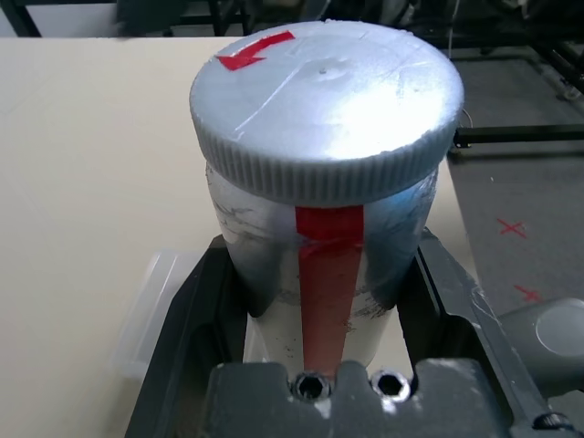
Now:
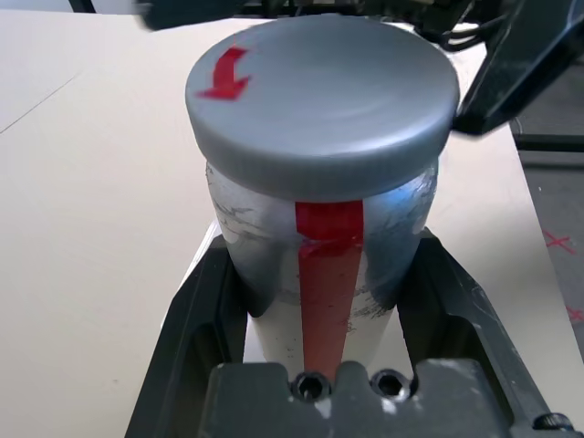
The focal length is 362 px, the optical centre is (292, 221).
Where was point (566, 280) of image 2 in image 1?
[520, 264]
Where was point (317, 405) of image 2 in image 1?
on the gripper
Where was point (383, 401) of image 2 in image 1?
on the gripper
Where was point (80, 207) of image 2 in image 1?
[26, 243]
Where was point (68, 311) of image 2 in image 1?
[16, 355]
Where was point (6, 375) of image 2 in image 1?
out of view
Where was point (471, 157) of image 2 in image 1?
hidden
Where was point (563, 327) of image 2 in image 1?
hidden
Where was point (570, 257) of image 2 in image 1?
[523, 242]
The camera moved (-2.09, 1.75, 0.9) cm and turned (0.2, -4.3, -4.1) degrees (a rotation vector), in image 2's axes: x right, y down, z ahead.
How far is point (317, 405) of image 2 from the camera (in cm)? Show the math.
Match in image 1: it moves with the camera, so can't triangulate
Depth ≈ 6.3 cm
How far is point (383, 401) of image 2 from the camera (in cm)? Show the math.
Match in image 1: it moves with the camera, so can't triangulate
Depth ≈ 6.4 cm
